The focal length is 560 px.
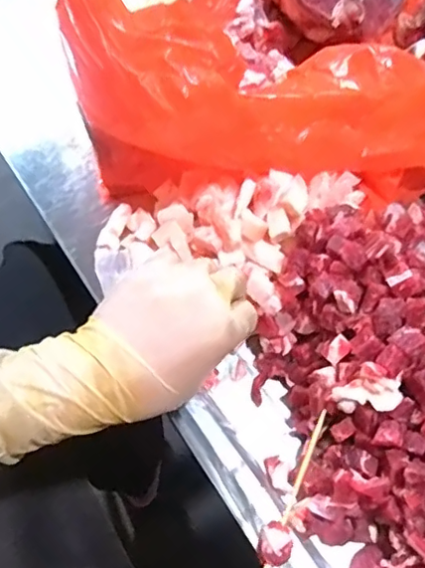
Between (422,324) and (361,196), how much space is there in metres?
0.125

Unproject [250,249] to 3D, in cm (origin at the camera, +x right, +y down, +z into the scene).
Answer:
(2.5, -2.0, 37.7)

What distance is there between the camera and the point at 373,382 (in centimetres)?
30.8

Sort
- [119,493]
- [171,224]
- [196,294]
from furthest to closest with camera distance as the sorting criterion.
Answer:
[119,493]
[171,224]
[196,294]

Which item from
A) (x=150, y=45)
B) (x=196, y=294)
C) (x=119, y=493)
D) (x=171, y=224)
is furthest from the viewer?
(x=119, y=493)

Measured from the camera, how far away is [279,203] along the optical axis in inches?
14.76

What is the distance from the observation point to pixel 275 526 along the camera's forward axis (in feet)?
0.888

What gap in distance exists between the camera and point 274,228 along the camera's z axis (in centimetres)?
37.3

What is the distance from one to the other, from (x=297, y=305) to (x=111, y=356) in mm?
129

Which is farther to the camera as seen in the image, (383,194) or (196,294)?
(383,194)

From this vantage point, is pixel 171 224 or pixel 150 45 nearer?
pixel 150 45

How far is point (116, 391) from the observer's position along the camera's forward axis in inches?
11.24

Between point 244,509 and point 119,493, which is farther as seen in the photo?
point 119,493

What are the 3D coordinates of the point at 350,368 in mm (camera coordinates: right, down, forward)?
(79, 50, 322)

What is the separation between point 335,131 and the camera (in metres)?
0.380

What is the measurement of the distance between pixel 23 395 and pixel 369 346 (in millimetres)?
188

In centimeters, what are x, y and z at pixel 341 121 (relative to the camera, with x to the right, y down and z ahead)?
(8.0, -9.7, 37.5)

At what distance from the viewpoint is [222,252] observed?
0.374 m

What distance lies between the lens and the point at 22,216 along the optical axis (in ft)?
3.389

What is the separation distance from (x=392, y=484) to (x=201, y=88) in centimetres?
24.2

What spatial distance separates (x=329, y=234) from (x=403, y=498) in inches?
6.39

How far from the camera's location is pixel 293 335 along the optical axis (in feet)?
1.213

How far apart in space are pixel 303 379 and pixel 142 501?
19.36 inches
